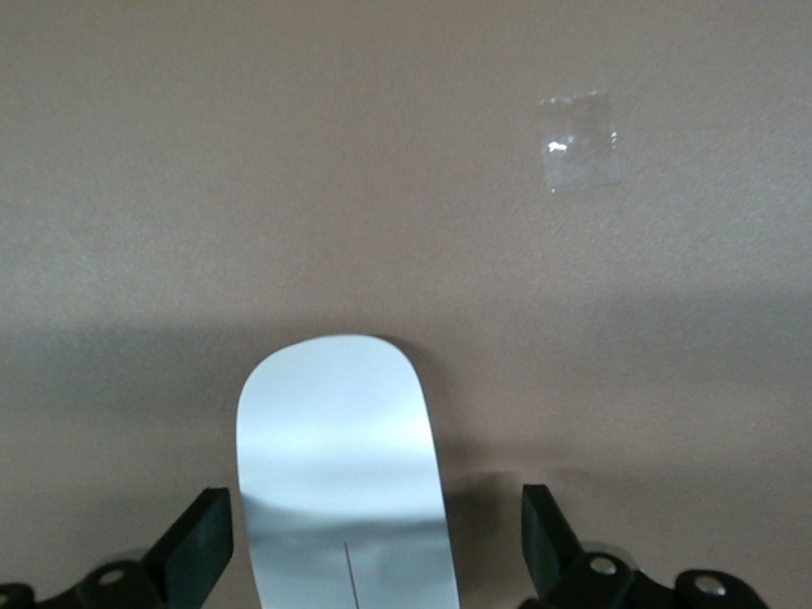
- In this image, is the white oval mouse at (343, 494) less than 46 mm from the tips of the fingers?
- yes
